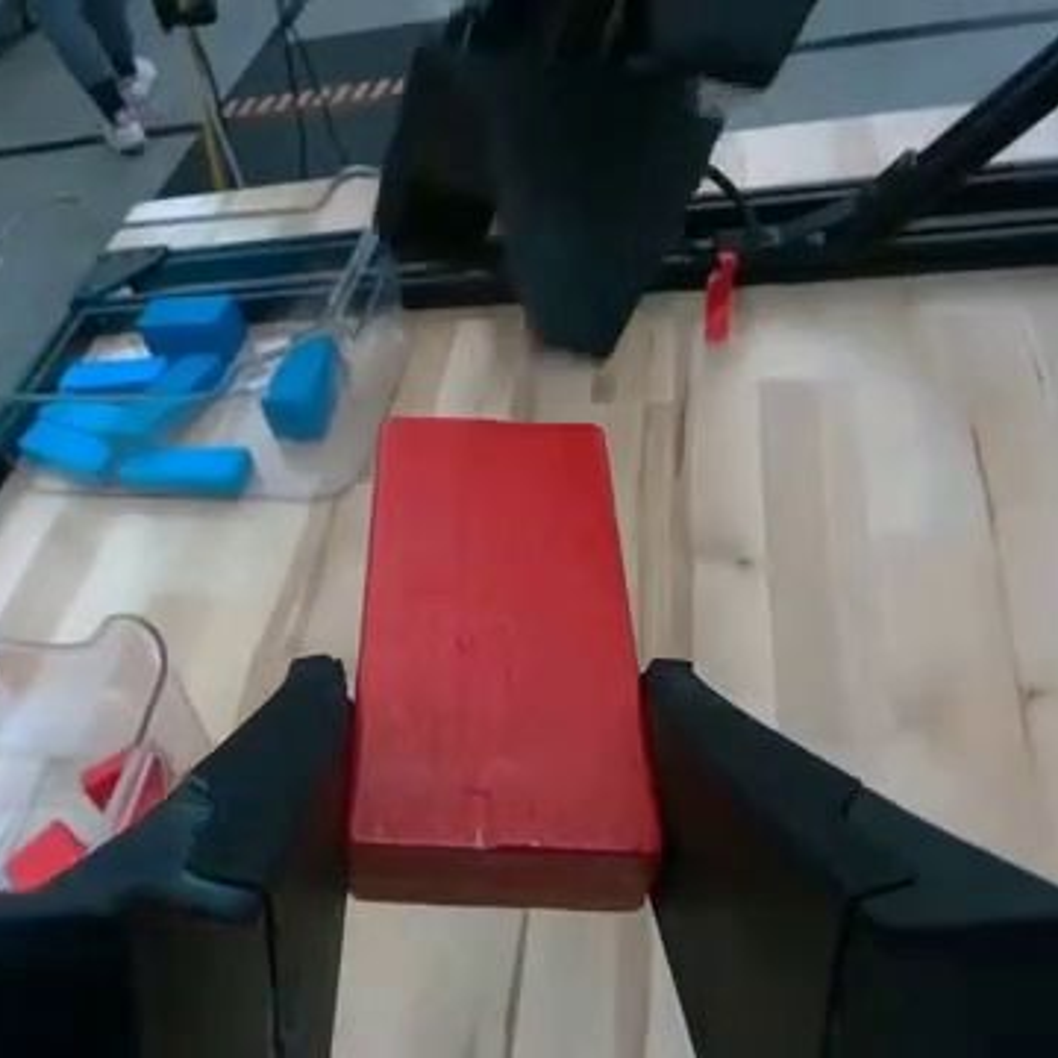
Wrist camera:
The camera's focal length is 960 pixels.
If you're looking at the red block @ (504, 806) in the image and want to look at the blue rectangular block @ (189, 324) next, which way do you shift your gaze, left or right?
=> Left.
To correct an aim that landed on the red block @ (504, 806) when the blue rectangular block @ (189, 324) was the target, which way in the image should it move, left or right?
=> Left.
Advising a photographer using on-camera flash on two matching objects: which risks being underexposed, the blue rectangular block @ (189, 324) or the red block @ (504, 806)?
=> The blue rectangular block.
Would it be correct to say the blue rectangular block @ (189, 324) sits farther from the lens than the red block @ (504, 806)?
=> Yes.
